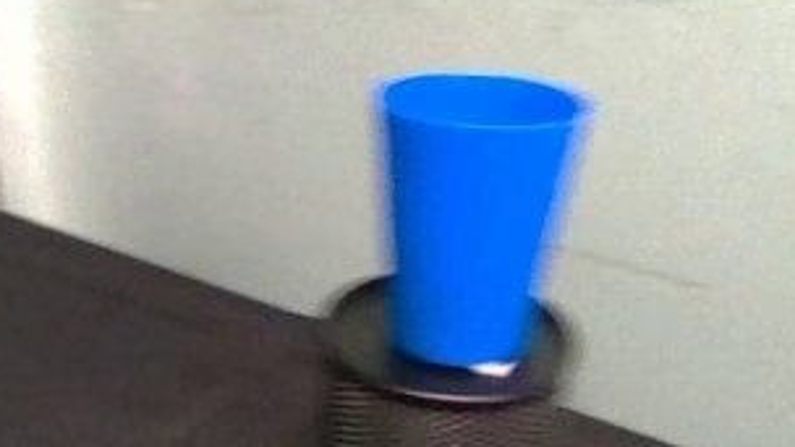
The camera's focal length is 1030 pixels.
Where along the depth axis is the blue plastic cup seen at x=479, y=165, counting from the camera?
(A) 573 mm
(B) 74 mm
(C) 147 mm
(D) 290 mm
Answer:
D
